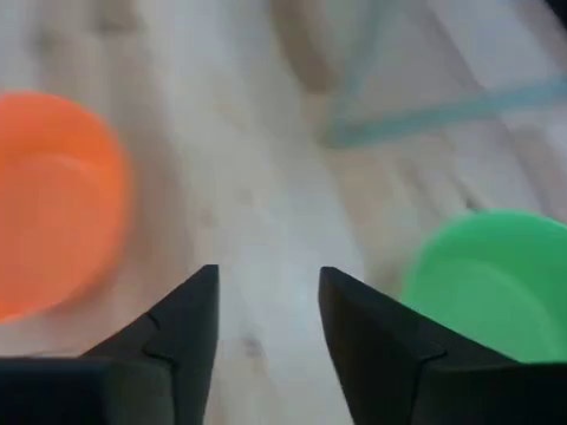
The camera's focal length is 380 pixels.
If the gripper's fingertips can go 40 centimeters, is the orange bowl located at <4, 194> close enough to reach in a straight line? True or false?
True.
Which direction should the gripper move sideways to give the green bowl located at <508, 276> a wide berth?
Left.
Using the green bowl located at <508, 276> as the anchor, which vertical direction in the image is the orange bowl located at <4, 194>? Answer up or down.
Up.
